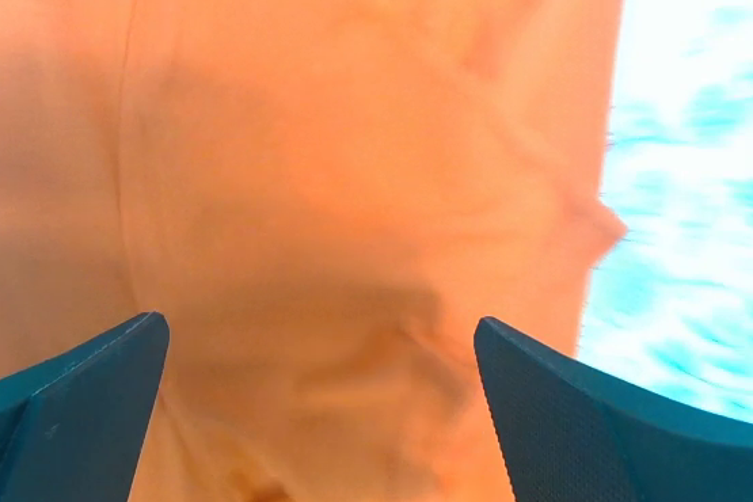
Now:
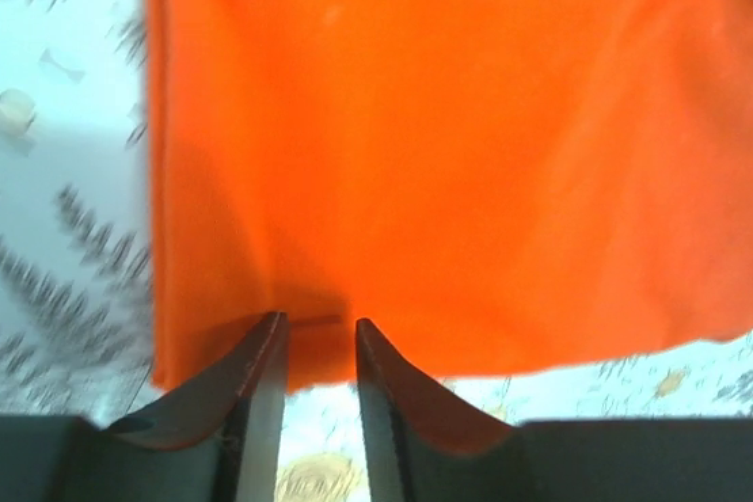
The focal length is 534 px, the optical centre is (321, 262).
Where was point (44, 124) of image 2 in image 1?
out of view
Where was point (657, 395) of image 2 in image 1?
out of view
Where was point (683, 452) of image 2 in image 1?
on the gripper
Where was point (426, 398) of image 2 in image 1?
on the gripper
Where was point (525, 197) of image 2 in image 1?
out of view
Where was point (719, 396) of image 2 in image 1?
out of view
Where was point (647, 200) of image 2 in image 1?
out of view
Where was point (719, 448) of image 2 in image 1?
on the gripper
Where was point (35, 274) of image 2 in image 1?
out of view
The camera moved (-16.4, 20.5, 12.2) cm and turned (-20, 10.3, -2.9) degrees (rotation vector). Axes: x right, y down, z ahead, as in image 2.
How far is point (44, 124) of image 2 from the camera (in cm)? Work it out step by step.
In image 1: out of view, so can't triangulate
Depth by eye ~ 11.2 cm
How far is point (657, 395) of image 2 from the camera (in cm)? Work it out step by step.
In image 1: out of view, so can't triangulate
Depth by eye ~ 25.6 cm
